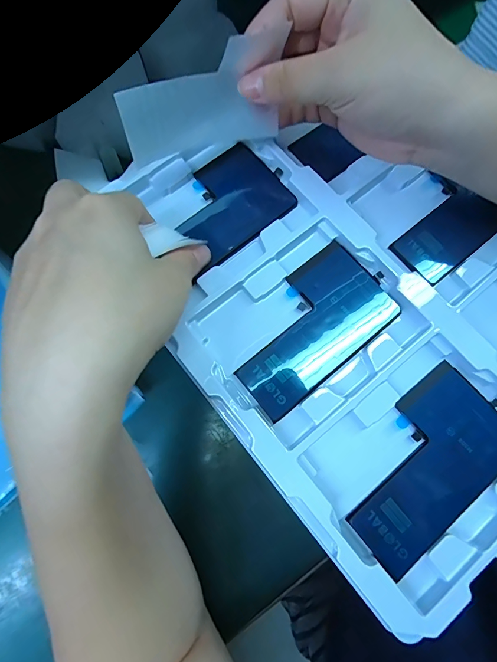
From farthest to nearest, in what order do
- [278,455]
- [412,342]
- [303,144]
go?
1. [303,144]
2. [412,342]
3. [278,455]

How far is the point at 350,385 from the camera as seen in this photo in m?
0.22

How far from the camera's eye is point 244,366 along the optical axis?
21.8cm

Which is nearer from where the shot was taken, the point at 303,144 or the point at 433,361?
the point at 433,361

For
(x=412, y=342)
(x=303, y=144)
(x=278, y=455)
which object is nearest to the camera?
(x=278, y=455)

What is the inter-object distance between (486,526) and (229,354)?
176 millimetres

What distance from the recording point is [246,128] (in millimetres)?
229

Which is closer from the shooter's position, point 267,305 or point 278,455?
point 278,455

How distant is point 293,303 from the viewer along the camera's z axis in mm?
230

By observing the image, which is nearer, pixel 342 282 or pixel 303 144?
pixel 342 282

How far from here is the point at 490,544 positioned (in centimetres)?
18.8

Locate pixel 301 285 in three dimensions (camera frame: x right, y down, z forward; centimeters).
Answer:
(3.5, -3.0, 23.2)

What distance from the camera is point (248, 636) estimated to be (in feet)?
2.83

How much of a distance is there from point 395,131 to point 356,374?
13.9cm

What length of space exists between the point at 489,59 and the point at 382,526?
46.0 cm

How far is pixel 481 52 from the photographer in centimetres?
36.9

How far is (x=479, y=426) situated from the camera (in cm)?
20.7

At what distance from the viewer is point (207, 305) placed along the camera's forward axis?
22.5 cm

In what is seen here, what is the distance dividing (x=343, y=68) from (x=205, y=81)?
7.3 centimetres

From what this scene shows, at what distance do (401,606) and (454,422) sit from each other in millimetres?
101

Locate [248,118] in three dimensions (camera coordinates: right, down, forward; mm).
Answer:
(0, -134, 223)

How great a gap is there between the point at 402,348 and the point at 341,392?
0.154 ft

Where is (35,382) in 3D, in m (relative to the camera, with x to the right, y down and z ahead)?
(-0.073, 0.017, 0.121)
